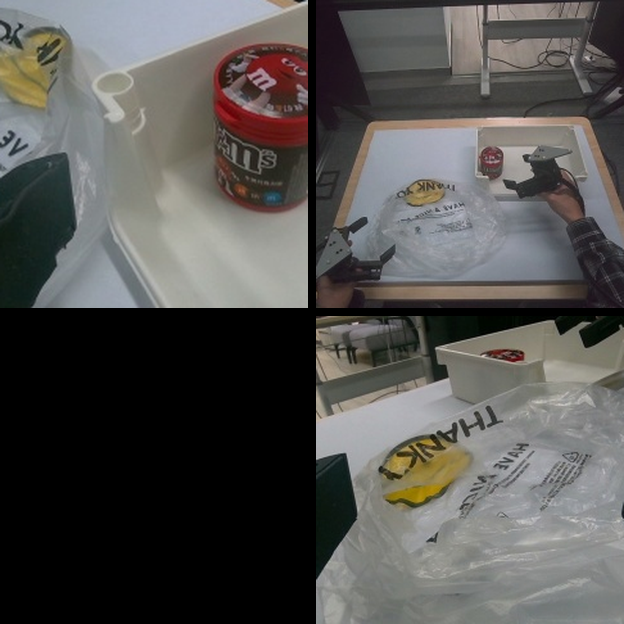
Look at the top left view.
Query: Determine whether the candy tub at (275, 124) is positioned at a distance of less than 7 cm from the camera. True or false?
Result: False
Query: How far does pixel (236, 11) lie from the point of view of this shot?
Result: Around 0.366 m.
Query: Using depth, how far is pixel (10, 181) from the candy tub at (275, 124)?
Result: 0.107 m or so.
